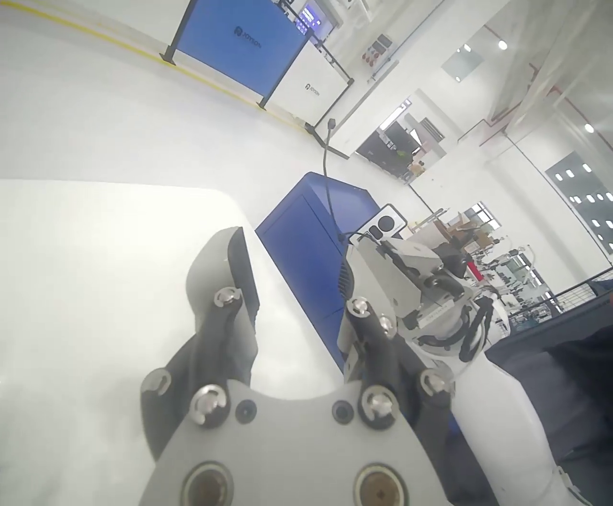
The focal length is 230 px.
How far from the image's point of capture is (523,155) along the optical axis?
490.4cm

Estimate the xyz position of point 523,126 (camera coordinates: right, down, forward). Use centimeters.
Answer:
(529.3, -296.7, 491.9)

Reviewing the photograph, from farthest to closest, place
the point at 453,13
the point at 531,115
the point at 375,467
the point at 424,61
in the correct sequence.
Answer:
the point at 531,115
the point at 424,61
the point at 453,13
the point at 375,467

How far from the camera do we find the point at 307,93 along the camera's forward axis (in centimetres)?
370.3

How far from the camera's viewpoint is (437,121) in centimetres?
533.6

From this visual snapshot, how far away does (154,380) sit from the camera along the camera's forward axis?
0.066 meters

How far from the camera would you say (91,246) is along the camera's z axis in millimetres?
292

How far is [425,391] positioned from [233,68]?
3723mm

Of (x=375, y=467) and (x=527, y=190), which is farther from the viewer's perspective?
(x=527, y=190)

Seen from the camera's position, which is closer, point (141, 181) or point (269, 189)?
point (141, 181)

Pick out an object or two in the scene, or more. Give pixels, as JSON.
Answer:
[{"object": "zip tie", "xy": [331, 123]}]

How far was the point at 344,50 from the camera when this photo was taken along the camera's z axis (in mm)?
3683

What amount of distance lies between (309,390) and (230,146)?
2.284 m

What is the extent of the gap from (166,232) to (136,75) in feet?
7.826

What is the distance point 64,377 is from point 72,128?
63.39 inches

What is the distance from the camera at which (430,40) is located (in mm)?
3382

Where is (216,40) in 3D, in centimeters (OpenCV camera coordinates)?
(-91.1, -239.4, 244.0)

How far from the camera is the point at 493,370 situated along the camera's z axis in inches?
10.39
